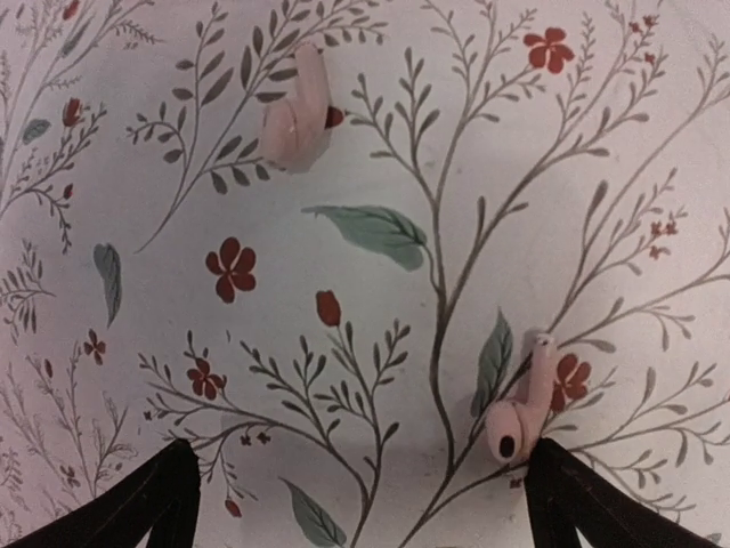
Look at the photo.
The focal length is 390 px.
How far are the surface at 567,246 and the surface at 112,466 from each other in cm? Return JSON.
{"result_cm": 17.9}
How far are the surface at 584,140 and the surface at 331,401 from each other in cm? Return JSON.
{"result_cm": 9.6}
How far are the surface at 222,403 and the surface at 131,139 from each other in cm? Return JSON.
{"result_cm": 8.8}
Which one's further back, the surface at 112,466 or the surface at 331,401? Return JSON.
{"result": "surface at 112,466"}
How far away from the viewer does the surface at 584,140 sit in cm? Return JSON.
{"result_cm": 8.4}
